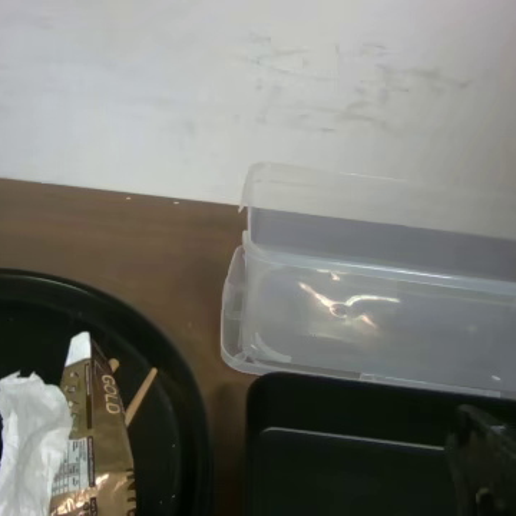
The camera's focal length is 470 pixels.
> Pushed sideways the short way to the frame's border, which border does the gold-brown wrapper @ column 92, row 480 hit, left or right?
A: right B: left
B: left
> Seen from the camera, to align the gripper with the gold-brown wrapper @ column 92, row 480, should I move the gripper left or right?
A: left B: right
A: left
> Suppose a fan blew on the white napkin @ column 29, row 402 from the side that faces away from the centre of the picture. Which way would it get pushed, right or left?
A: left B: right
B: right
